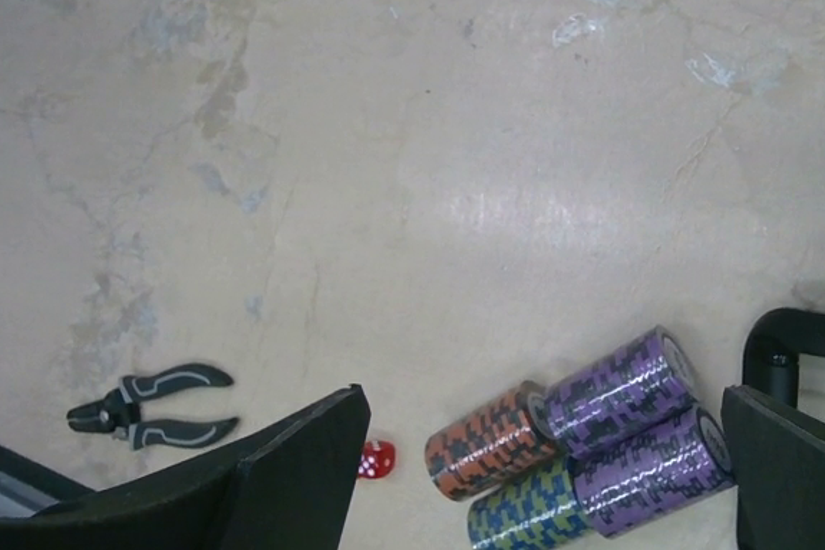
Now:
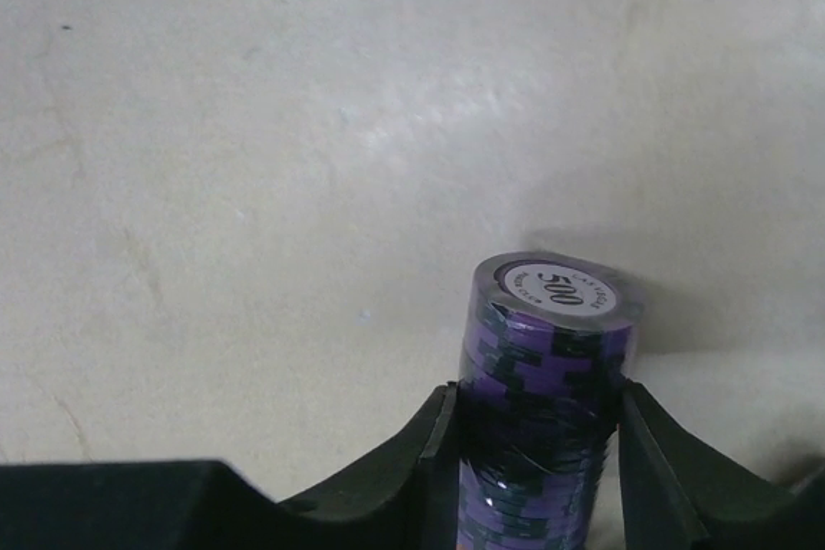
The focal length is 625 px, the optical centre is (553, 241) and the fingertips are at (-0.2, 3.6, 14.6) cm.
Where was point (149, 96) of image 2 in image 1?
[450, 133]
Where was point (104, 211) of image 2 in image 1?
[398, 176]
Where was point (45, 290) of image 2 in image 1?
[345, 204]
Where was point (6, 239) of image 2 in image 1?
[341, 173]
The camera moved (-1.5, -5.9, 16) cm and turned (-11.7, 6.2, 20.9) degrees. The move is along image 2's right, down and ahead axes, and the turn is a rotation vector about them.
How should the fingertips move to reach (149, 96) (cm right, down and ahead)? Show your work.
Match in image 1: (450, 133)
Lens distortion: small
Without the rotation = (450, 133) rotated by (11.7, -6.2, -20.9) degrees = (314, 54)
Disparity in x = 314 - 149 = 165 px
Pixels from centre = 314 - 553 = -239 px
Depth = (focal length · move right - pixels from centre · move ahead) / disparity = (625 · (-1.5) - (-239) · 16) / 165 = (-937.5 - (-3824)) / 165 = 2886.5 / 165 = 17.5 cm
Right of the camera = (x - centre x) · depth / focal length = (149 - 553) · 17.5 / 625 = -11.3 cm
Down from the camera = (y - centre y) · depth / focal length = (96 - 241) · 17.5 / 625 = -4.1 cm
From the fingertips = (right, down, depth) - fingertips = (-11.3, -4.1, 17.5) - (-0.2, 3.6, 14.6) = (-11.1, -7.7, 2.9) cm
Would the fingertips close on that exact spot? no
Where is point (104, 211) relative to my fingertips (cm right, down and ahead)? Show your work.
Match in image 1: (398, 176)
Lens distortion: small
Without the rotation = (398, 176) rotated by (11.7, -6.2, -20.9) degrees = (280, 118)
Disparity in x = 280 - 104 = 176 px
Pixels from centre = 280 - 553 = -273 px
Depth = (focal length · move right - pixels from centre · move ahead) / disparity = (625 · (-1.5) - (-273) · 16) / 176 = (-937.5 - (-4368)) / 176 = 3430.5 / 176 = 19.5 cm
Right of the camera ≈ -14.2 cm
Down from the camera ≈ -1.0 cm
From the fingertips = (right, down, depth) - fingertips = (-14.2, -1.0, 19.5) - (-0.2, 3.6, 14.6) = (-14.0, -4.6, 4.9) cm
Would the fingertips close on that exact spot? no
